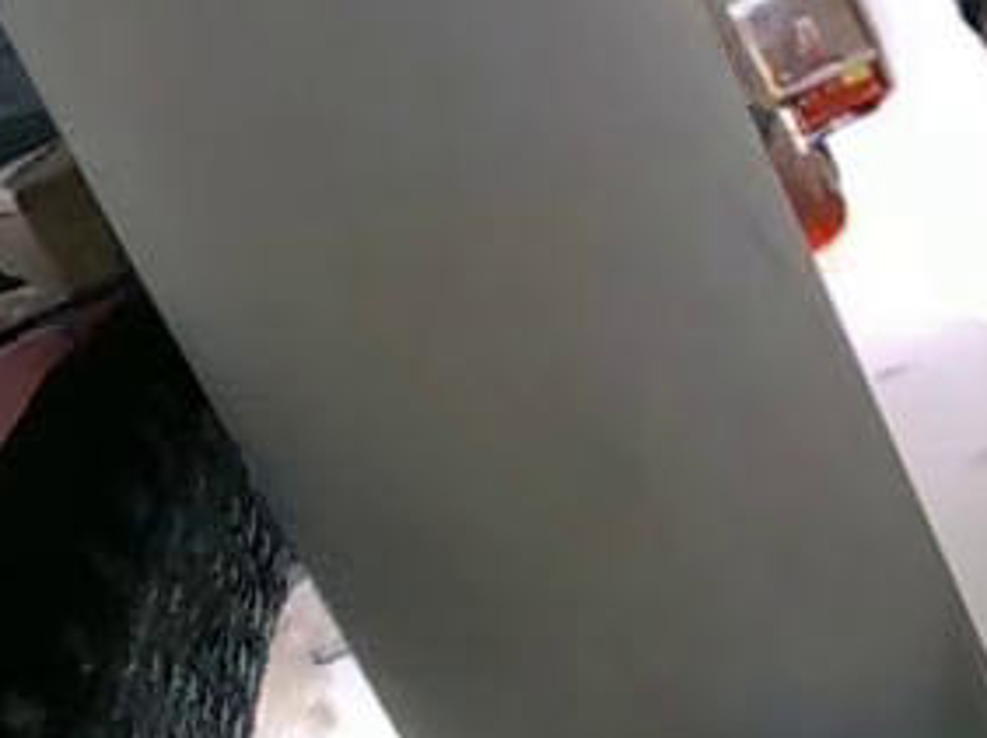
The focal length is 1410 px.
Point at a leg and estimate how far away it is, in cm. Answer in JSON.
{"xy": [407, 239], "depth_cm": 7.0}
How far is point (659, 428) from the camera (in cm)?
7.3
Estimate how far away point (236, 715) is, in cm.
8.5
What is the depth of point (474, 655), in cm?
7.6
